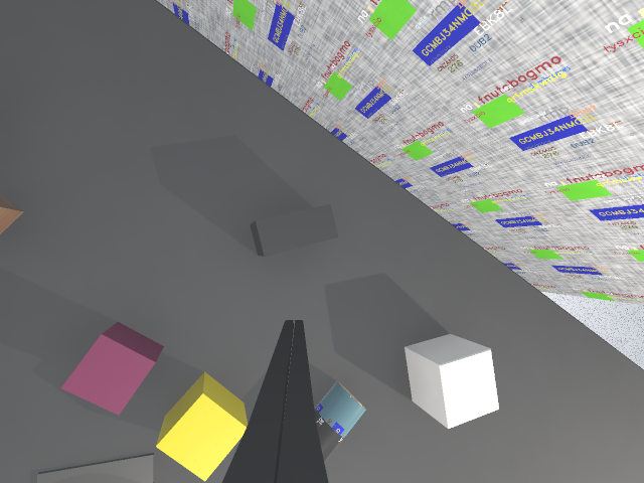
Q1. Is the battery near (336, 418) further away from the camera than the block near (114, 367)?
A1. yes

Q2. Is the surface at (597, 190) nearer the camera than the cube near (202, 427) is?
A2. no

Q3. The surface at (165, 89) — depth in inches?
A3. 10.4 inches

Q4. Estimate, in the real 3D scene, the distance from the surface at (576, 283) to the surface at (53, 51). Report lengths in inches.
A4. 47.0 inches

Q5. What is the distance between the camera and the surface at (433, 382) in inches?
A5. 11.2 inches

